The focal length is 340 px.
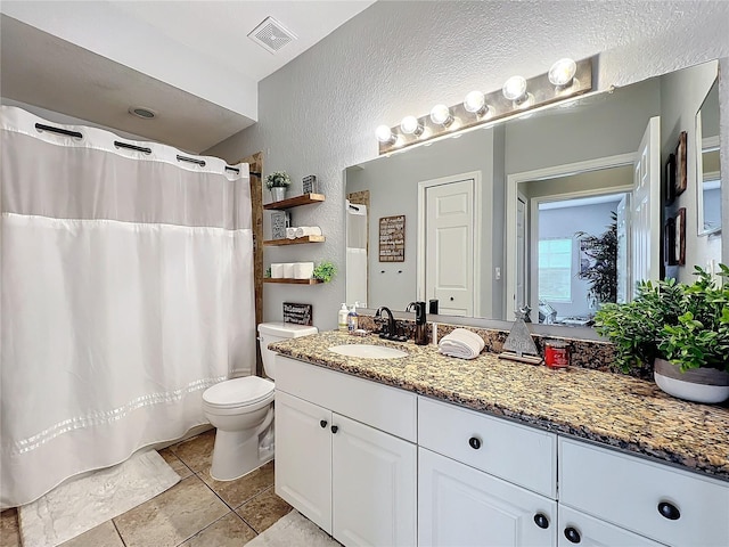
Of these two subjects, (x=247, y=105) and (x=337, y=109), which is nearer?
(x=337, y=109)

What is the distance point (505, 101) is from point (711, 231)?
86cm

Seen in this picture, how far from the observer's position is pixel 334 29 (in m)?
2.04

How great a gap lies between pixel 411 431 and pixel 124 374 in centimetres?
178

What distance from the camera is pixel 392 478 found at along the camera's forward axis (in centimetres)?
115

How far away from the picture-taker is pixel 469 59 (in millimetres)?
1522

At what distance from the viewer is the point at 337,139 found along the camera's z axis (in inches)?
81.5

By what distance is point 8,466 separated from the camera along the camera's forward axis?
1583 mm

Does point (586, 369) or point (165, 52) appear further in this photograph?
point (165, 52)

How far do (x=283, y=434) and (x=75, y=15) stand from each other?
7.64ft

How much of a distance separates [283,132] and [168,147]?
0.76 m

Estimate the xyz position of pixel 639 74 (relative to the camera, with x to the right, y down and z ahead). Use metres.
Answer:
(0.95, -0.68, 1.15)

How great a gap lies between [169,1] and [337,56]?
92cm

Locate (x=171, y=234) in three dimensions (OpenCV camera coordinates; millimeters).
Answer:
(-1244, -253, 2160)

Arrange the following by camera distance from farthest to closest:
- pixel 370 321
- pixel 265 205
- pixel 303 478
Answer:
1. pixel 265 205
2. pixel 370 321
3. pixel 303 478

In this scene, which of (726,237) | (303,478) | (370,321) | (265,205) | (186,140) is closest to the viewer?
(726,237)

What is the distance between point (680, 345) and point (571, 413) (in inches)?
12.1

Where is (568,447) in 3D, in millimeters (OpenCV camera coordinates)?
(489, 415, 802)

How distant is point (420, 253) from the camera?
170cm

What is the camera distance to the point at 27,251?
1.64 metres

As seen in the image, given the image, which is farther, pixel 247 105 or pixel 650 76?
pixel 247 105

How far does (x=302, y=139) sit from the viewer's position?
2.28 meters

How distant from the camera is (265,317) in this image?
2.60 m
